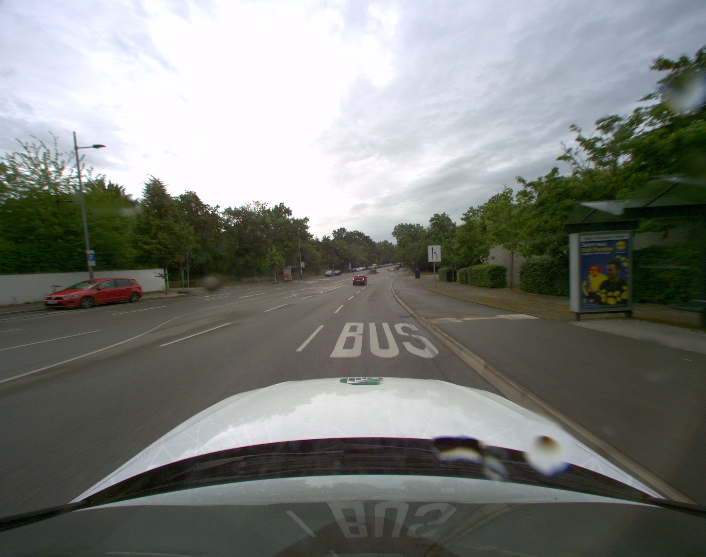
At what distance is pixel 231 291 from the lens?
89.8 ft

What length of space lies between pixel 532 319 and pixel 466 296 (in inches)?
358

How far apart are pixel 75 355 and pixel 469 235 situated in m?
26.9

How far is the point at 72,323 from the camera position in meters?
9.81

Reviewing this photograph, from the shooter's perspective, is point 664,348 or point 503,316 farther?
point 503,316

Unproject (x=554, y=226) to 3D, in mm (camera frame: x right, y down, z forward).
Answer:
(8701, -2191, 11682)

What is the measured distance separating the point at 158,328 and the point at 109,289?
1038 centimetres

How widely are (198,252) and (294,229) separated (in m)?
23.2

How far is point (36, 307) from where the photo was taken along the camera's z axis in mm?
14770

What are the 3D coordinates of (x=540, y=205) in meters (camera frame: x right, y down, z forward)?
(7.18, -2.77, 10.41)

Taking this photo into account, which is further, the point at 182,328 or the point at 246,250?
the point at 246,250

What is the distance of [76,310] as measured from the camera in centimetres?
1356

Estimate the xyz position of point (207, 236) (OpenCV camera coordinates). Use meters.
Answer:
(-22.06, -5.86, 38.72)

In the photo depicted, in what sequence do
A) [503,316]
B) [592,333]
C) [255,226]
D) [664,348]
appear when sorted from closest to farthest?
[664,348] < [592,333] < [503,316] < [255,226]

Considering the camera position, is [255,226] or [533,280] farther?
[255,226]

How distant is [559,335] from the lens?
18.1ft

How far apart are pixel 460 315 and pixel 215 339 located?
7.33 meters

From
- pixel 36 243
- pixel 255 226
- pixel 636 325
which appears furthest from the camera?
pixel 255 226

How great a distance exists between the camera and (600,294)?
21.9 feet

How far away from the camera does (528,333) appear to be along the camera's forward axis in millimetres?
5826

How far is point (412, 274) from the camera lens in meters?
67.5

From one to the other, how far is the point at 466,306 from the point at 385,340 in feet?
21.3

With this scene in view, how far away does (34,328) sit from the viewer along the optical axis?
28.8 ft
